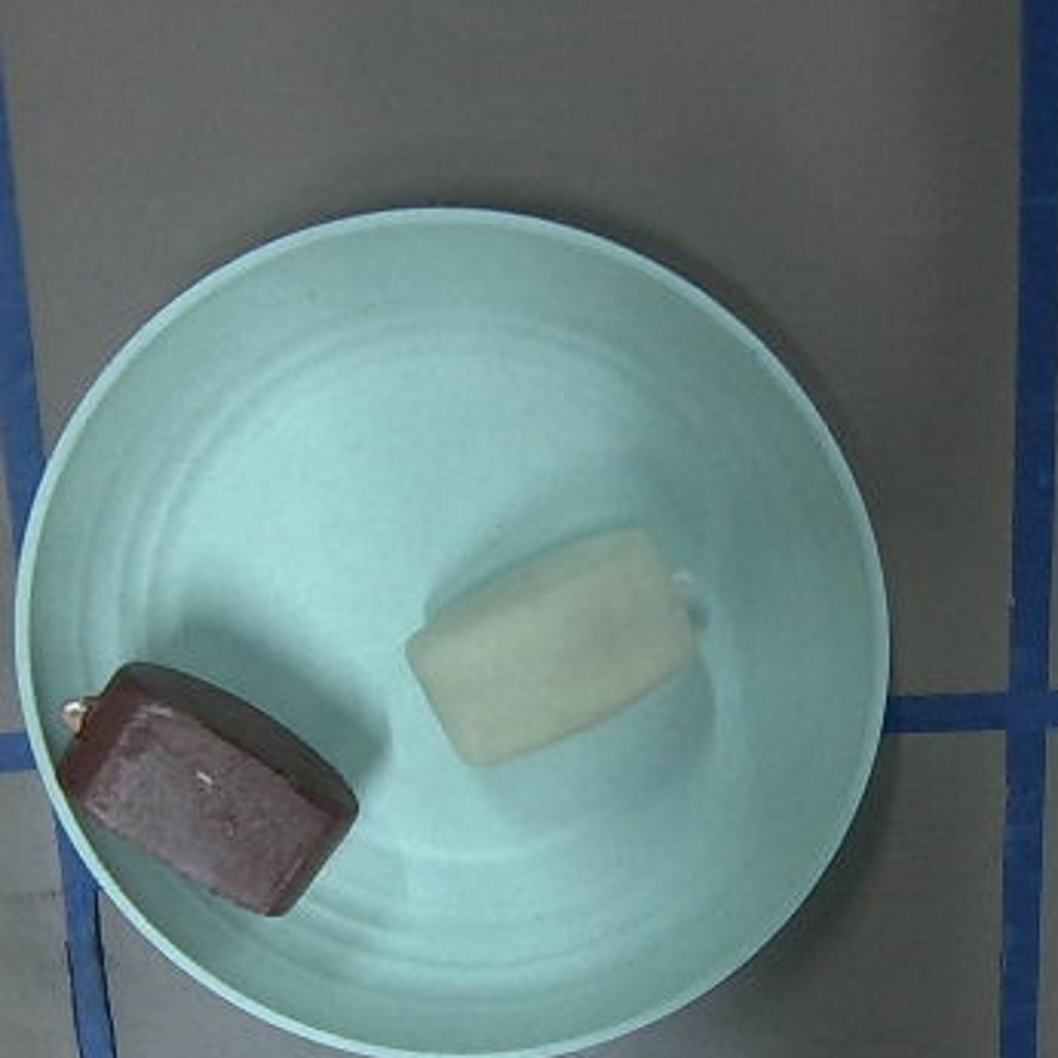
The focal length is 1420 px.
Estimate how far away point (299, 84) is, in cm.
32.3
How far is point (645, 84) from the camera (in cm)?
32.4
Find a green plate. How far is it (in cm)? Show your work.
Position in the image: (397, 403)
Edges: (16, 636), (884, 636)
Size in pixels = 884 - 16 = 868 px
Actual size ≈ 19.8 cm
Depth = focal length × actual size / size in pixels = 1420 × 19.8 / 868 = 32.4 cm
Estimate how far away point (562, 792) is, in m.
0.356
